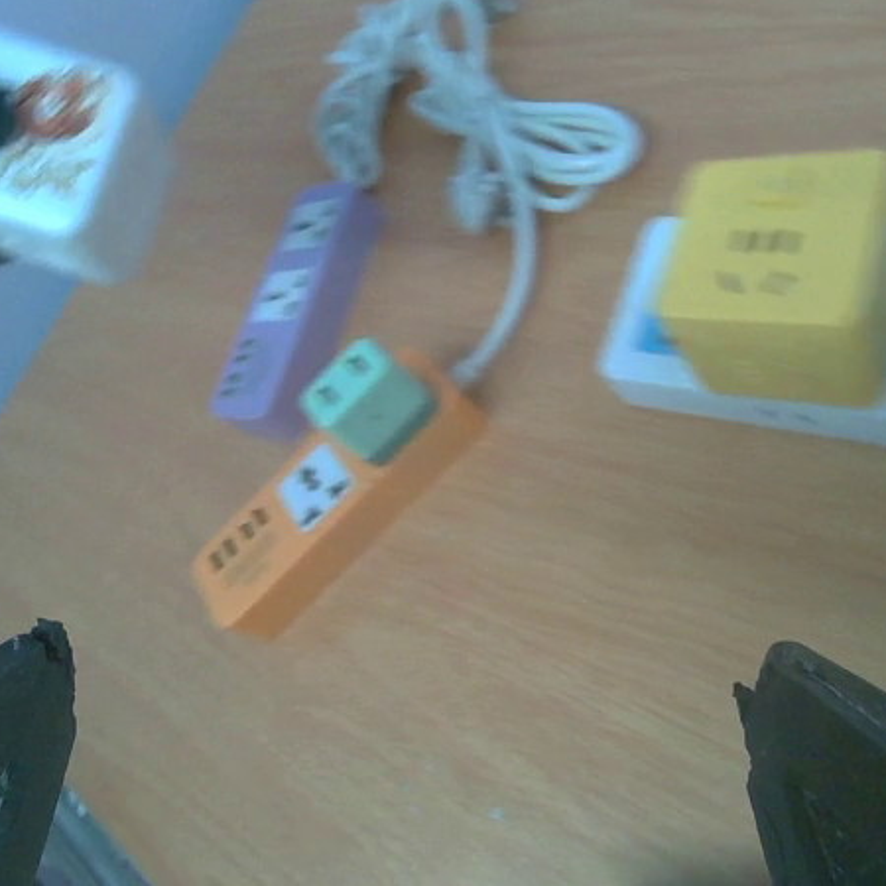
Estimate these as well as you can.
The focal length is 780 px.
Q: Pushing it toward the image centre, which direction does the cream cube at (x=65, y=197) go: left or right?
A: right
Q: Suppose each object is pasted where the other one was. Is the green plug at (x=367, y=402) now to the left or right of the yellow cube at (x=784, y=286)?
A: right
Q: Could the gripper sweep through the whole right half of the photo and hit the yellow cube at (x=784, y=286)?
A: yes
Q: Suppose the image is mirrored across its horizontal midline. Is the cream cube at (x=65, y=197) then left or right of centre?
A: left
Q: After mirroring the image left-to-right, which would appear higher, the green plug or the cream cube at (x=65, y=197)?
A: the cream cube
